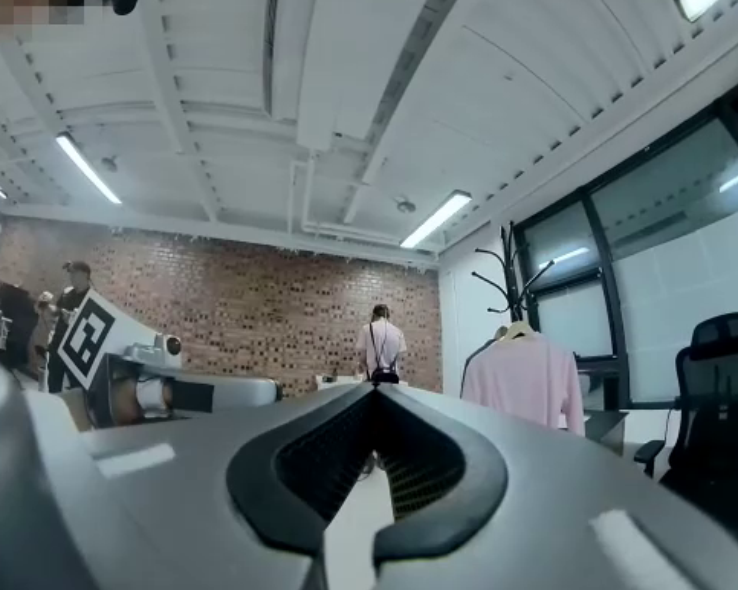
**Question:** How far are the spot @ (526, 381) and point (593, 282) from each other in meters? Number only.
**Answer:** 1.76

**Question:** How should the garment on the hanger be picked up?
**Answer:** Lift it gently by the hanger.

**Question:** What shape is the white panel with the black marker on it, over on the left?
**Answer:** It is a flat panel with a square black marker, tilted at an angle.

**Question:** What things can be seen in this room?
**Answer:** There is a coat rack, a garment on a hanger, a black office chair, a brick wall, windows, ceiling lights, a panel with a black and white marker, and people in the background.

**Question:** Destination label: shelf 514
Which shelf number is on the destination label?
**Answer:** The destination label says shelf 514.

